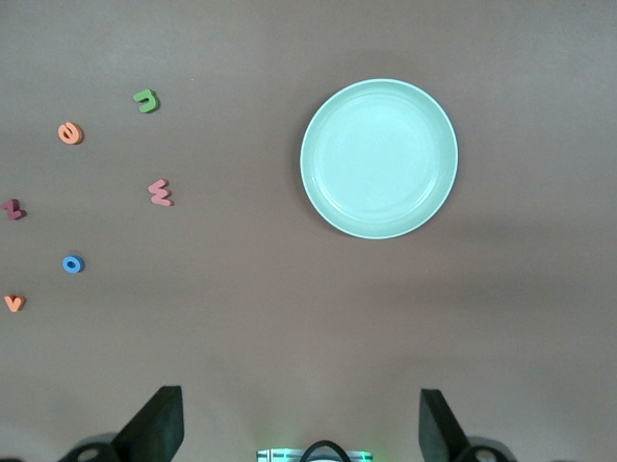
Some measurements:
**You're looking through the wrist camera. How would you move to aim straight at the blue plate at <378, 150> in centimeters? Return JSON. Positive means left and down.**
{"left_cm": -7.5, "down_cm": -14.8}

**if the hand moves 90 cm straight ahead, does it still fall short of the blue plate at <378, 150>
Return JSON.**
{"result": false}

